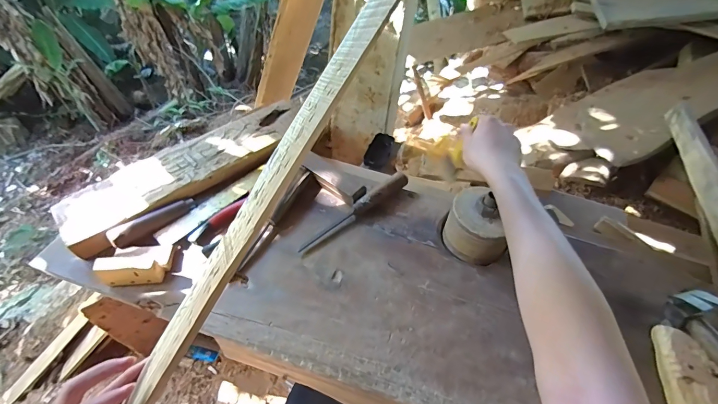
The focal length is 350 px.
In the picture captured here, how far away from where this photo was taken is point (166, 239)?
0.559 meters

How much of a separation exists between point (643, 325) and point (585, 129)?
132.5 cm

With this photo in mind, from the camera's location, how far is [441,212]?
2.040ft

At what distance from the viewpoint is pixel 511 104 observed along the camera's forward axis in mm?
2145

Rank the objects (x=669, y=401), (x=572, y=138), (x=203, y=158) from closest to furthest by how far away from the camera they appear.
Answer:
(x=669, y=401), (x=203, y=158), (x=572, y=138)

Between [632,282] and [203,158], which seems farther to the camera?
[203,158]

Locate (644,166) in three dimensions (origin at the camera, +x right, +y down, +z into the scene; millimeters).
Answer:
(1339, -165, 1638)

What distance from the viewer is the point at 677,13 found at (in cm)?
167.8

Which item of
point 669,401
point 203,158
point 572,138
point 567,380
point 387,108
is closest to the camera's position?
point 567,380

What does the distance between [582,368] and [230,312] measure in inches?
16.69

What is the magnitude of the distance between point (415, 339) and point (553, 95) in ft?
6.768

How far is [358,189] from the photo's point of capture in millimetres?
616

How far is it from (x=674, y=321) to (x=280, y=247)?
55.2cm

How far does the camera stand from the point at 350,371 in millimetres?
449

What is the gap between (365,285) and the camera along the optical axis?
0.526 meters

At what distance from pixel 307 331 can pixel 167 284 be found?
0.233 m

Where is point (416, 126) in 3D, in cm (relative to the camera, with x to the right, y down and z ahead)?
(40.2, -53.4, 245.5)

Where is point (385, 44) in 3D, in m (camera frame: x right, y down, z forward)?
(0.056, -0.327, 0.726)

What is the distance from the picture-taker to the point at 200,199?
60.6cm

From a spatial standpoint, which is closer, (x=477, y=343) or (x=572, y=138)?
(x=477, y=343)

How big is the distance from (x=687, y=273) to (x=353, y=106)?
718 millimetres

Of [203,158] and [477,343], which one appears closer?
[477,343]

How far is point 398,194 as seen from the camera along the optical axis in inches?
25.35
